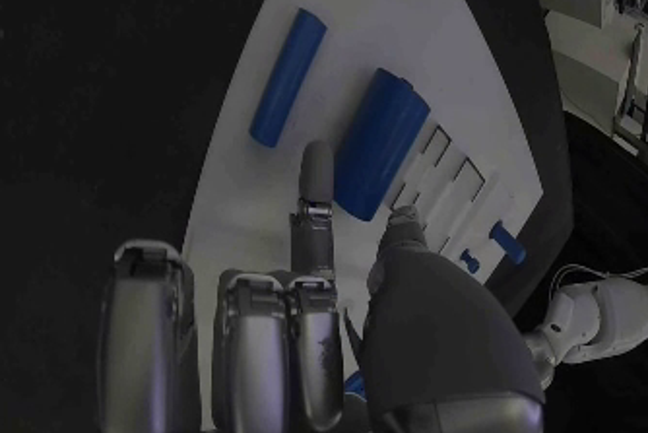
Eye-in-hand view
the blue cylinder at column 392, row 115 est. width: 3.0cm
